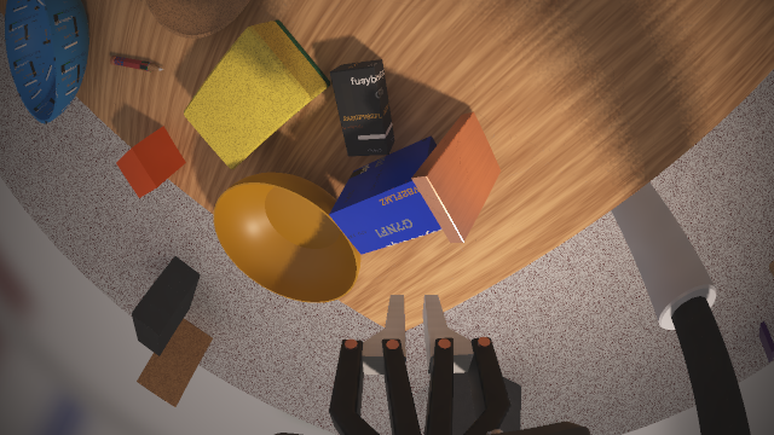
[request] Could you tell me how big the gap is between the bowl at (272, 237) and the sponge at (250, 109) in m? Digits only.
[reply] 0.010
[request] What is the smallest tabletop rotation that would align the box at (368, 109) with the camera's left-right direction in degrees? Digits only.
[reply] 82
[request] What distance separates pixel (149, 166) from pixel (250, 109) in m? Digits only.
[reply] 0.155
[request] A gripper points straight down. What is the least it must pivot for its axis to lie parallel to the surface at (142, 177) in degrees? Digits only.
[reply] 89
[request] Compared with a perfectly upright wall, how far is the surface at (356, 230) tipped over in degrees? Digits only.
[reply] 90
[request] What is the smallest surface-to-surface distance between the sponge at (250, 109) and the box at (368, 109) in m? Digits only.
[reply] 0.011
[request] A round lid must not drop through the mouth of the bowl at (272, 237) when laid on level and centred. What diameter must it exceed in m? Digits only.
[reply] 0.140
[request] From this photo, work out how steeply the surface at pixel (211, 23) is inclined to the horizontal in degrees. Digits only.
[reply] 29
